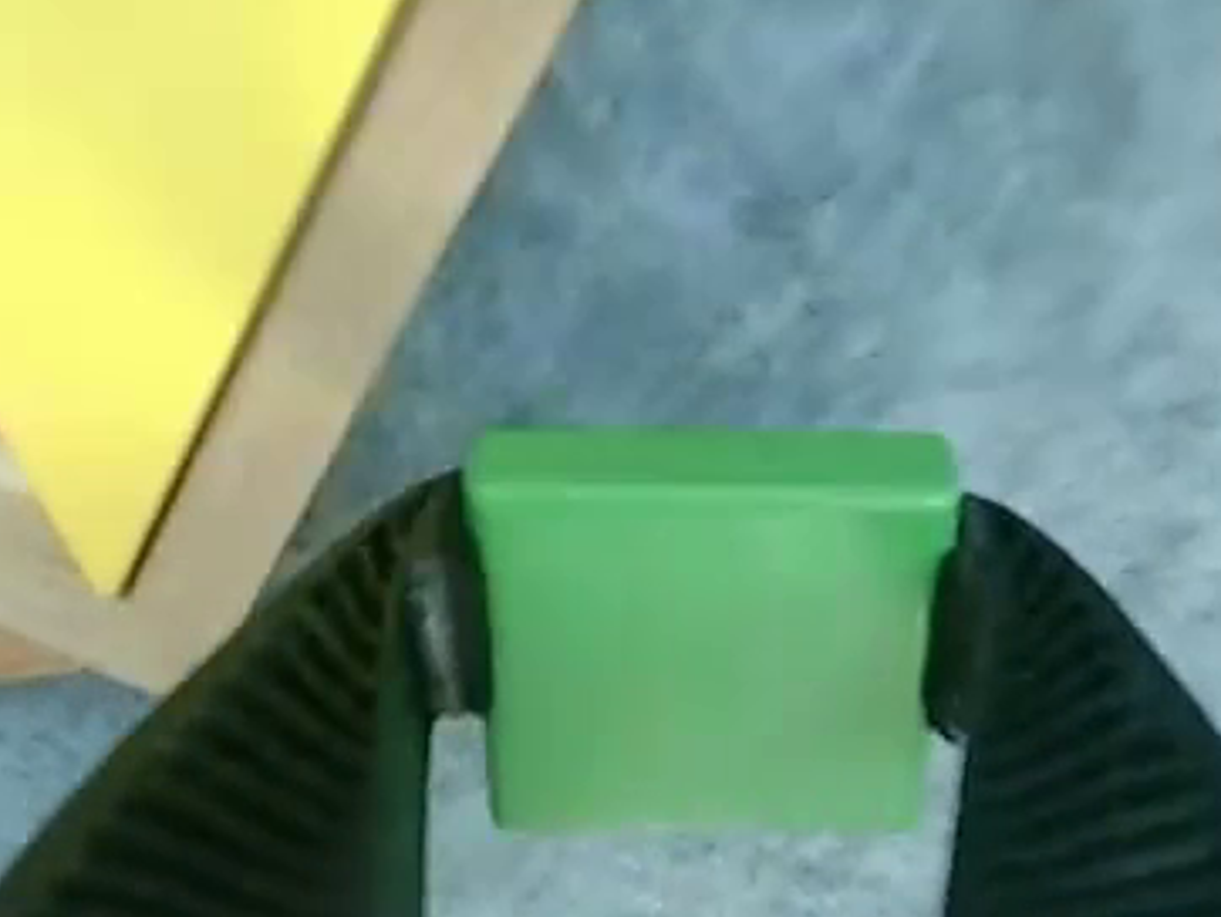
Operator: depth of the yellow triangle at x=106, y=15
Robot: 11.2cm
Operator: the green square at x=710, y=672, width
Robot: 3.4cm
